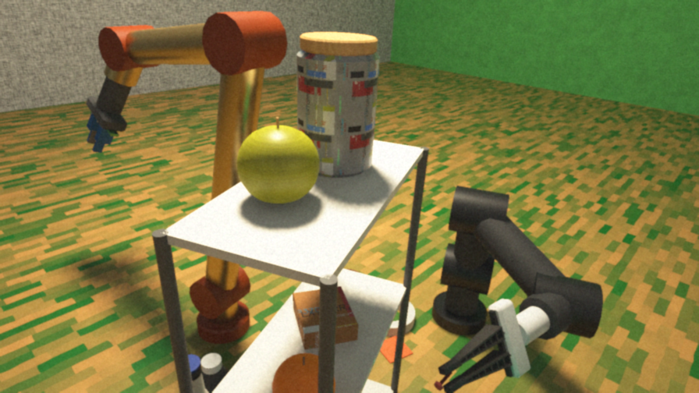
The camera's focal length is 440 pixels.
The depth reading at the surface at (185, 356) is 42.8 cm.
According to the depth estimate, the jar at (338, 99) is 45.0 cm from the camera.
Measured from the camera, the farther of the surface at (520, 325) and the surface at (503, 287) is the surface at (503, 287).
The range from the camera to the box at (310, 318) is 58.1 cm.
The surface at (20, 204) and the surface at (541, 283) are 151.8 cm apart.
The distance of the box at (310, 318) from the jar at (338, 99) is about 29.6 cm.
